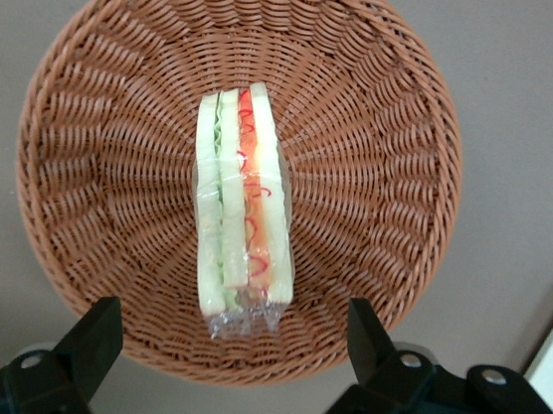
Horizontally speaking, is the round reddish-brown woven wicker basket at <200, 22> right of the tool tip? no
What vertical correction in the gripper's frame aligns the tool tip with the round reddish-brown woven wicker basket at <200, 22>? up by 145 millimetres
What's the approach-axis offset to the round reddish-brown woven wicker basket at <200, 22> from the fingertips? 136 millimetres
